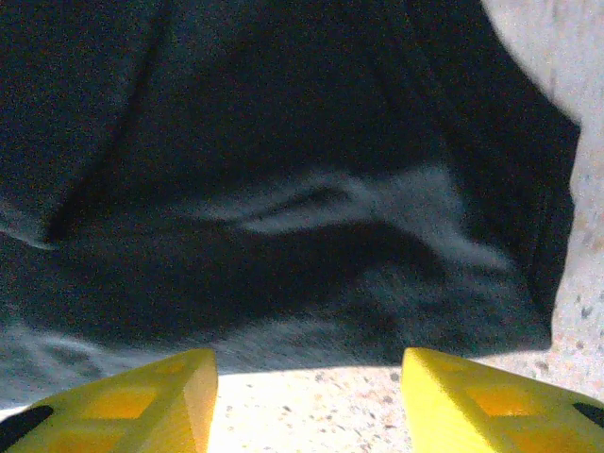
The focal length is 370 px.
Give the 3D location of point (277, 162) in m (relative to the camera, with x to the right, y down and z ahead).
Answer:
(-0.009, -0.024, 0.129)

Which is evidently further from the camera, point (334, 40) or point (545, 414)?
point (334, 40)

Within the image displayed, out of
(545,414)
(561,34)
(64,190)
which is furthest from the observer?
(64,190)

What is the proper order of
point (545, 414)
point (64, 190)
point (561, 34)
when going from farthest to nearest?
1. point (64, 190)
2. point (561, 34)
3. point (545, 414)

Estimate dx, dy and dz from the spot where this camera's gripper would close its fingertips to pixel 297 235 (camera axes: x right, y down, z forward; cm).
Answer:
(-0.3, -3.3, 4.1)

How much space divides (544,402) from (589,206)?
7.8 cm

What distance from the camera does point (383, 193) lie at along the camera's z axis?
121 mm

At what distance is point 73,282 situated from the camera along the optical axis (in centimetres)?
15.6

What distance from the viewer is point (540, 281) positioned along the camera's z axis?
4.70 inches

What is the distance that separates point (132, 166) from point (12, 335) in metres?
0.10

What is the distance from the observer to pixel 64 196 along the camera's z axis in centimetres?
14.5

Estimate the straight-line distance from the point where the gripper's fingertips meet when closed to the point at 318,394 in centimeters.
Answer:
6.1

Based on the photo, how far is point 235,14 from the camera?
123mm

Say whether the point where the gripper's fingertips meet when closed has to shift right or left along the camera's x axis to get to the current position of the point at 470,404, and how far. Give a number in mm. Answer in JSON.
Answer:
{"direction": "right", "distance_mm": 28}

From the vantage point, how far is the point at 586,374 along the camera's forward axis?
12.3 centimetres

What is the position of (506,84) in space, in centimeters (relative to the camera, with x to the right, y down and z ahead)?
(6.2, -4.5, 11.2)

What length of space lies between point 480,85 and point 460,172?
0.03m

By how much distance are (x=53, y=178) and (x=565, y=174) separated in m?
0.18

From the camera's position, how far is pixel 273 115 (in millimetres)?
129

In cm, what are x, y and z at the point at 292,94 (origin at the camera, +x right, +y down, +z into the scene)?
(-0.4, -4.6, 12.6)

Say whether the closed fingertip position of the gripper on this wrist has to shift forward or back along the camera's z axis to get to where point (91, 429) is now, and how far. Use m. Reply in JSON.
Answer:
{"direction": "back", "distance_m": 0.035}

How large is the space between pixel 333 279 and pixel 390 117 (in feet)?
0.19

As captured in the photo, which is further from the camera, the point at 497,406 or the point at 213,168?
the point at 213,168

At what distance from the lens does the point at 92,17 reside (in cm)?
13.4

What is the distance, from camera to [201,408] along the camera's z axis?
8.3 centimetres

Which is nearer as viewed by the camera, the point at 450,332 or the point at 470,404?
the point at 470,404

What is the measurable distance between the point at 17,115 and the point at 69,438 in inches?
5.54
